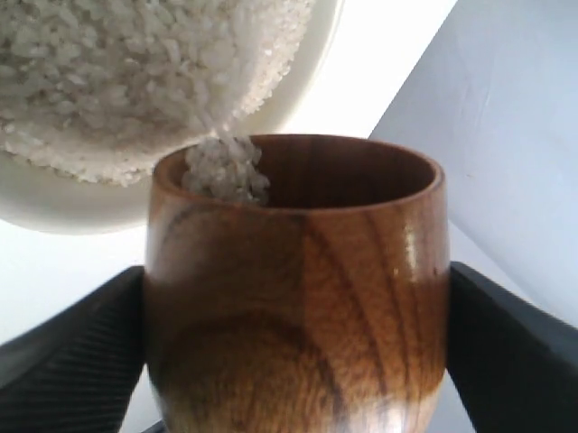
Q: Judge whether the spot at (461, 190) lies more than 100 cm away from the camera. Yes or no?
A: no
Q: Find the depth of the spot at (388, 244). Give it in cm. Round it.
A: 8 cm
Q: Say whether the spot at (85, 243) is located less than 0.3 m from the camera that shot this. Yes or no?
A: yes
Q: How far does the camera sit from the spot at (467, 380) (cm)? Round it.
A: 10 cm
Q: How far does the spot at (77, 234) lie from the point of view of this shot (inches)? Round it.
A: 5 in
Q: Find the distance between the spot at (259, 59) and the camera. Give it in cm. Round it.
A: 15 cm
